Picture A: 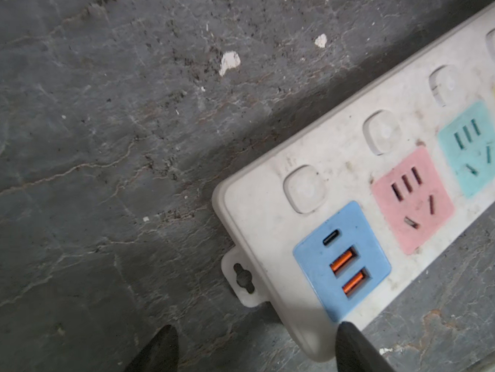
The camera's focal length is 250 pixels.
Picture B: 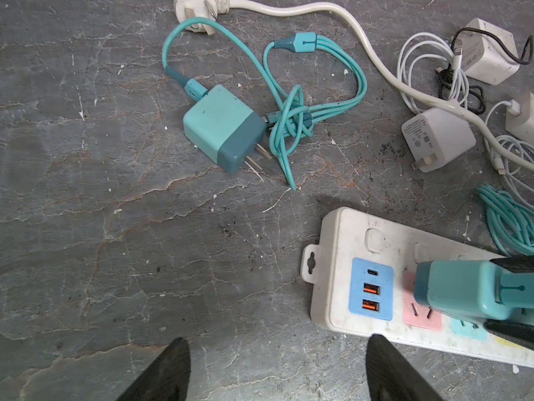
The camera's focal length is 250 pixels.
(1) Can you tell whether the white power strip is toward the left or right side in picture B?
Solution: right
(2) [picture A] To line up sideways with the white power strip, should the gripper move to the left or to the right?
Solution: right
